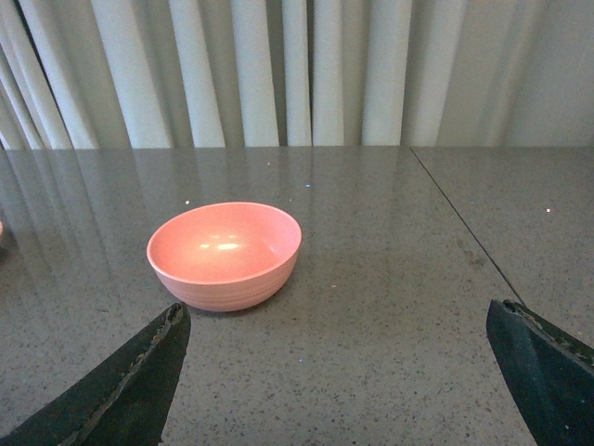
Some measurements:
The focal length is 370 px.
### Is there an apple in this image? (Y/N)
N.

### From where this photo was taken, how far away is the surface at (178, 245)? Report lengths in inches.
14.3

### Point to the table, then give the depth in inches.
(464, 232), 17.1 in

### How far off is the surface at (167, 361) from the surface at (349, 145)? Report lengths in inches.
27.2

